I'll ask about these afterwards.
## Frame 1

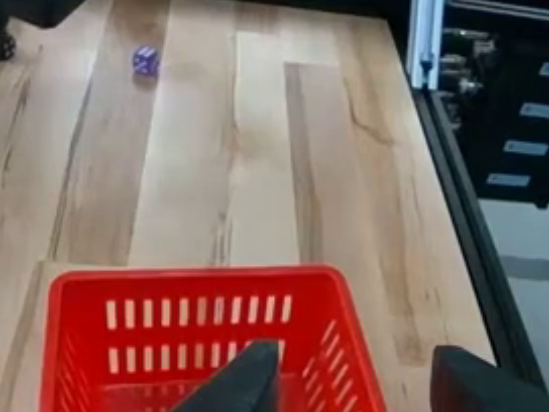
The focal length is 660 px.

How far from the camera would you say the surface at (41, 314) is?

Approx. 30.2 cm.

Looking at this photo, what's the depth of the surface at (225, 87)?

Approx. 46.7 cm.

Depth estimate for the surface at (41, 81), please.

Approx. 44.1 cm.

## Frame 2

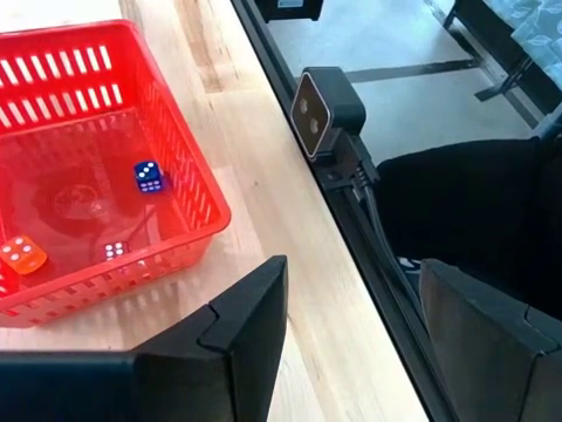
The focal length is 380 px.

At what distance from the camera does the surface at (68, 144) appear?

Approx. 25.1 cm.

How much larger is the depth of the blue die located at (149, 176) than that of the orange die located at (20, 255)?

Approx. 3.3 cm.

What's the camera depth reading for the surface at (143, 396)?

Approx. 3.8 cm.

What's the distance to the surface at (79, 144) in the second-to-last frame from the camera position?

Approx. 39.8 cm.

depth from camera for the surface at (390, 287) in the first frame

Approx. 34.5 cm.

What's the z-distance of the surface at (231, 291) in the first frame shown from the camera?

Approx. 26.2 cm.

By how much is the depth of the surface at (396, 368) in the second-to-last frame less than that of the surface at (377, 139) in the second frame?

117.8 cm.

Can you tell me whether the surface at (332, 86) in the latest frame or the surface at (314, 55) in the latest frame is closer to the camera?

The surface at (332, 86) in the latest frame.

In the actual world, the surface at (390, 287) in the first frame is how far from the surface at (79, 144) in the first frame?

Approx. 20.2 cm.

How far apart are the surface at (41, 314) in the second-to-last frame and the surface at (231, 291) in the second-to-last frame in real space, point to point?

Approx. 10.0 cm.

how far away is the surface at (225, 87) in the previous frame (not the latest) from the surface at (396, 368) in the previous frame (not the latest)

Approx. 24.5 cm.

